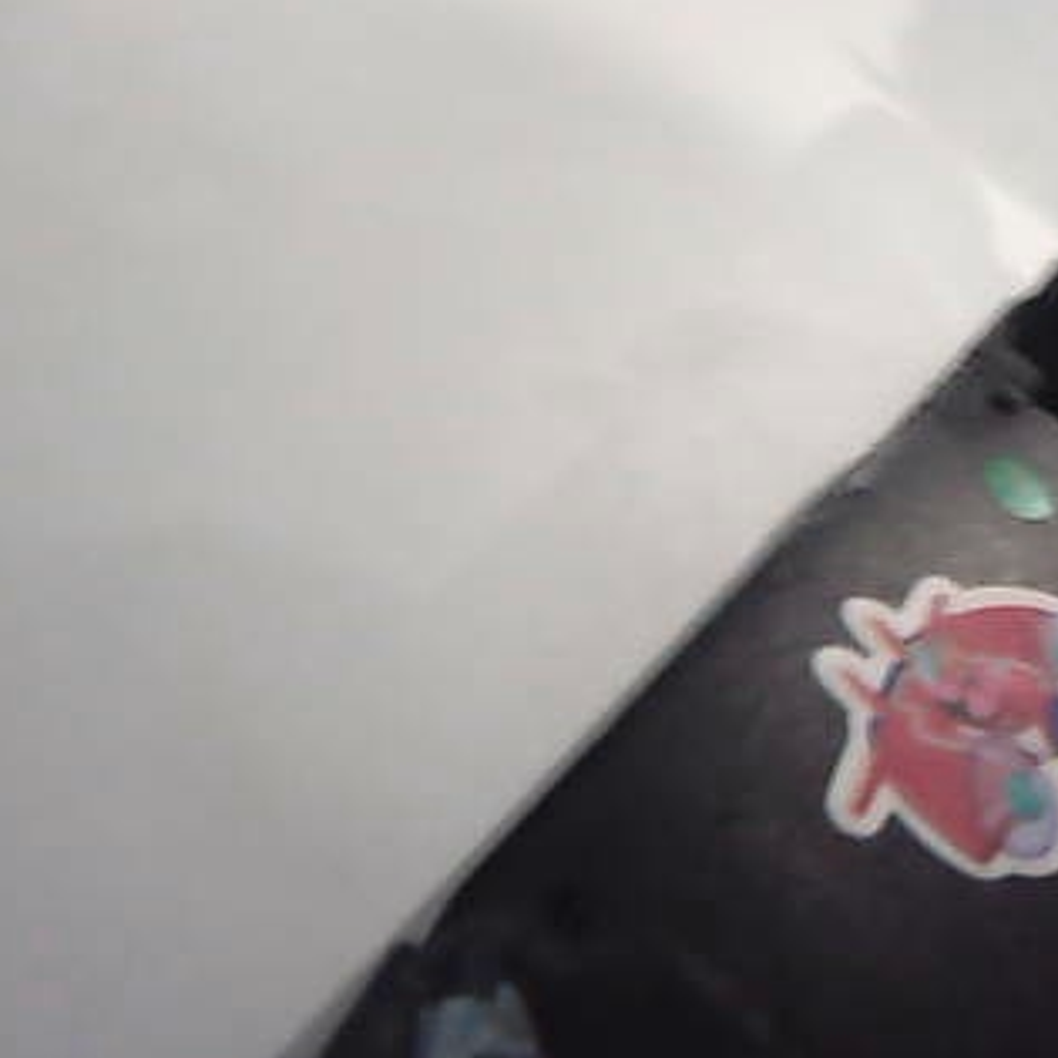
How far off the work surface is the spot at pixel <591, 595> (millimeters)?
0 millimetres
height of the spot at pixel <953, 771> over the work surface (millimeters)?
29 millimetres
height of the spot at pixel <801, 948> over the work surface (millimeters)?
29 millimetres
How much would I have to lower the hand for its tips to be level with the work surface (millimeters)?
59 millimetres
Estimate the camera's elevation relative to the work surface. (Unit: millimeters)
149 millimetres
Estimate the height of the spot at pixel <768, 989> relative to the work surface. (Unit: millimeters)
28 millimetres
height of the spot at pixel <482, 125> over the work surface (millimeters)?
0 millimetres
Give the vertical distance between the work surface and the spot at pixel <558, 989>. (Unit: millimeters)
27 millimetres
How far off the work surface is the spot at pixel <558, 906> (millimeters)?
26 millimetres
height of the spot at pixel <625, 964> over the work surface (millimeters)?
27 millimetres
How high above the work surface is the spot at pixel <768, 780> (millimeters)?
27 millimetres
